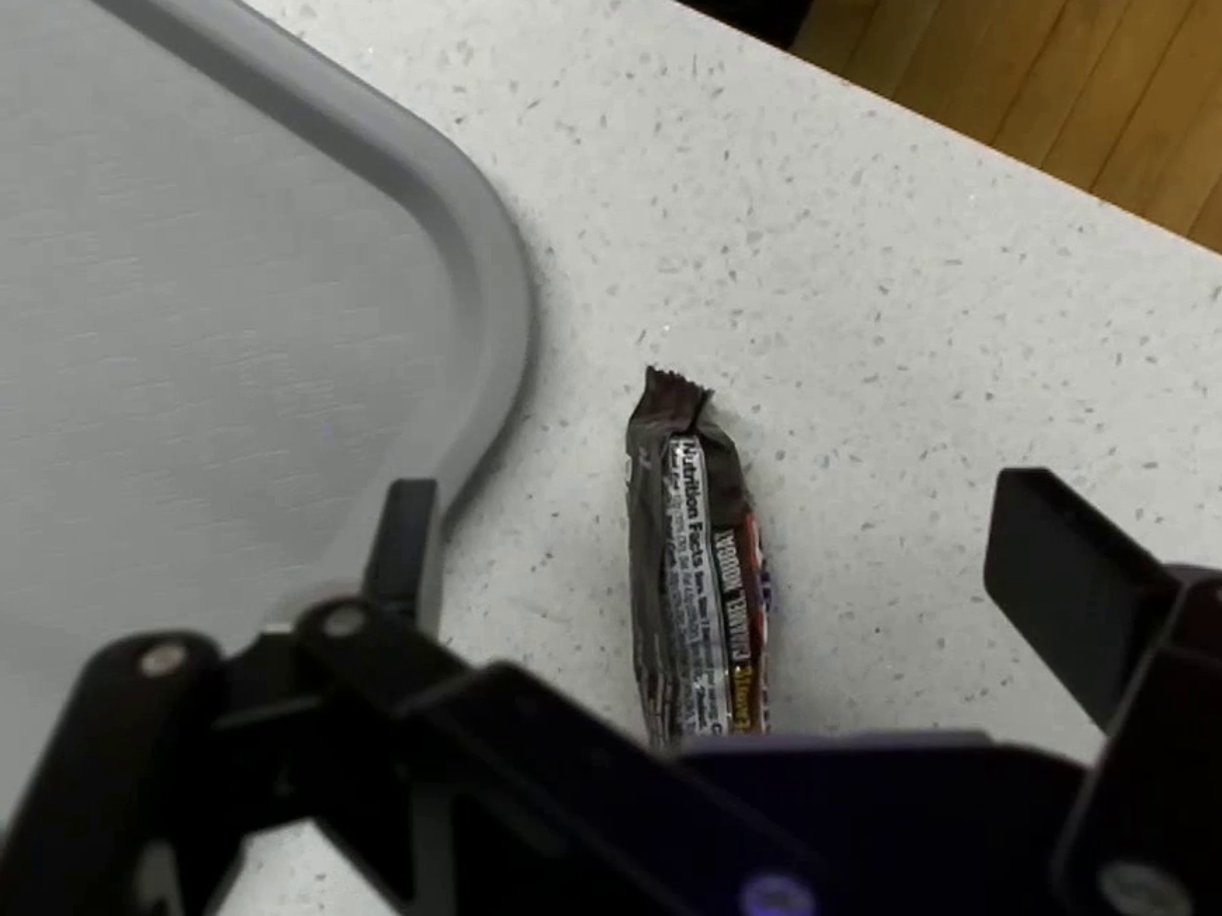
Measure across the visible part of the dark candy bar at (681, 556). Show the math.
Real span ≈ 3.4 cm
Edge pixels: (628, 558), (763, 555)
Span in the image = √((763 - 628)² + (558 - 555)²) = 135 px
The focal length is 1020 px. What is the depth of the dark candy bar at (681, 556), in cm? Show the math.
Depth = focal length × real span / span in the image = 1020 × 3.4 / 135 = 25.7 cm
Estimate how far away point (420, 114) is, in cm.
26.1
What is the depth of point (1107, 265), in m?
0.262
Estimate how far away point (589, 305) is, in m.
0.268
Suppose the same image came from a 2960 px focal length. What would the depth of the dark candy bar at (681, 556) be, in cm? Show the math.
Depth = focal length × real span / span in the image = 2960 × 3.4 / 135 = 74.5 cm
